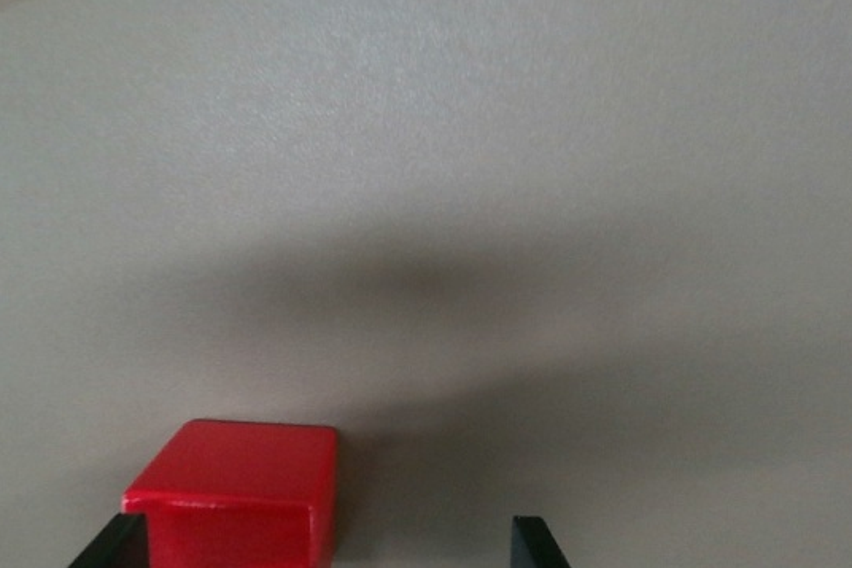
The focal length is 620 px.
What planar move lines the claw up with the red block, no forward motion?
2.4 centimeters to the left, 1.3 centimeters up.
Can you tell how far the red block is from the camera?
15.5 centimeters.
